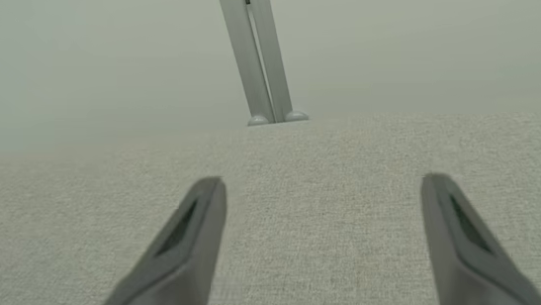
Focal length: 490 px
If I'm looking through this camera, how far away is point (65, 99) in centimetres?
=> Estimated at 87.9 centimeters.
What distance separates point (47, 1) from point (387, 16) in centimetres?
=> About 53.3 centimeters, straight-line.
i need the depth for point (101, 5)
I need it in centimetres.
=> Approximately 78.2 centimeters.
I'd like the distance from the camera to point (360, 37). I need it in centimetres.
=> 73.0 centimeters from the camera.
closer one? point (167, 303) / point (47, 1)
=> Point (167, 303) is in front.
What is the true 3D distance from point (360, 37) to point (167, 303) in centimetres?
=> That's roughly 69.7 centimeters.
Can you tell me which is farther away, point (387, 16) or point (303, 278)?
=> Point (387, 16) is more distant.
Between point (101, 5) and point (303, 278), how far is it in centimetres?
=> Roughly 65.6 centimeters.
